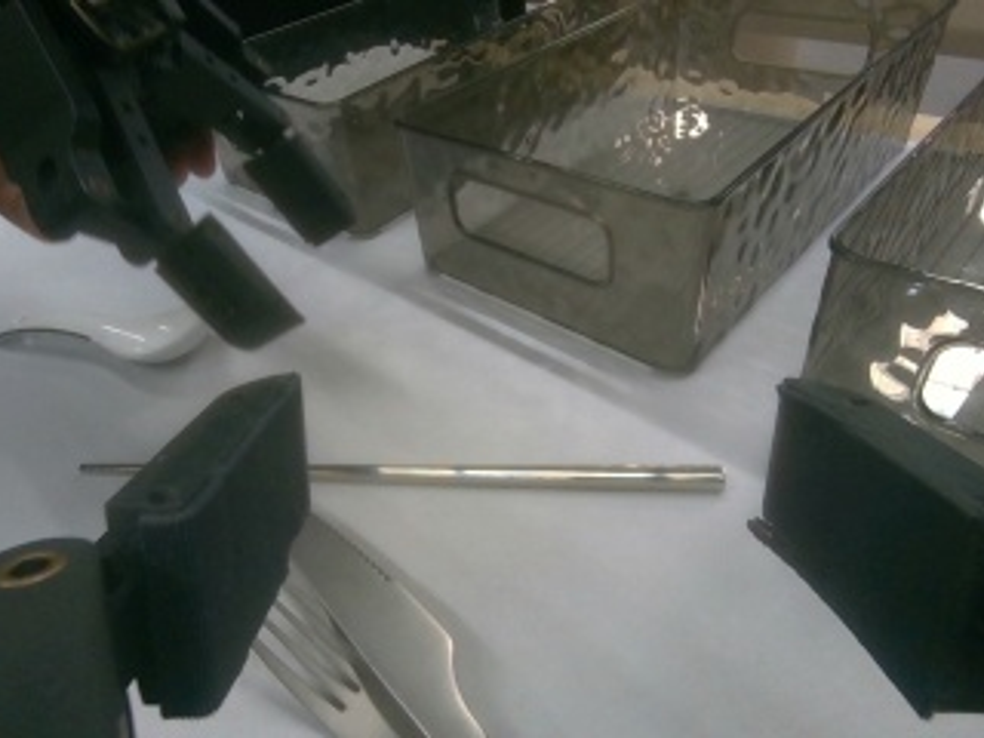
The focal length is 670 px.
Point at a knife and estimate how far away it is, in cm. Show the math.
Pixel: (401, 641)
Edges: (358, 648), (424, 609)
Size in the image = √((424 - 358)² + (648 - 609)²) = 77 px
Real size ≈ 2.0 cm
Distance from the camera = focal length × real size / size in the image = 670 × 2.0 / 77 = 17.4 cm
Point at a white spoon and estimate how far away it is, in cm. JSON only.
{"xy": [152, 339], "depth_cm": 30.9}
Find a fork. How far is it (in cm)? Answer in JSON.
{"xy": [302, 647], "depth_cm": 19.7}
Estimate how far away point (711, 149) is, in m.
0.407
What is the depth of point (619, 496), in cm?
22.6
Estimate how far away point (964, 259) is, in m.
0.302
